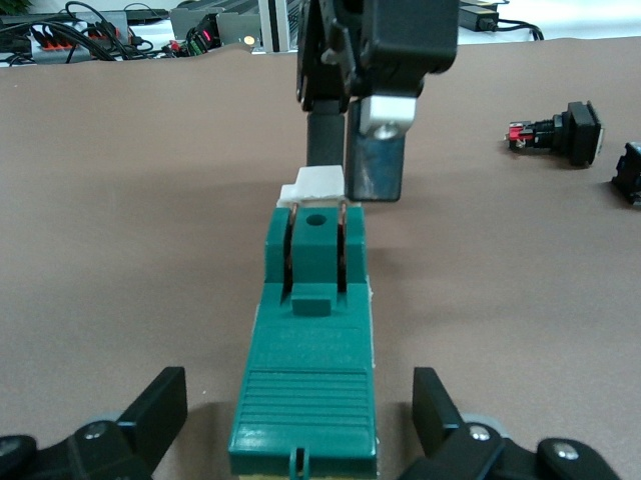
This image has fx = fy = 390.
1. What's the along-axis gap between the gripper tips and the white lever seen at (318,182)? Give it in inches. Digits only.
1.2
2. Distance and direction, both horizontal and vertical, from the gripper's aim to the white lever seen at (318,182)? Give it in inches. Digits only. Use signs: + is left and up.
[-0.3, +3.5]
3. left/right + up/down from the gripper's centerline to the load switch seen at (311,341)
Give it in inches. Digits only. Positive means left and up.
[-0.3, +1.2]
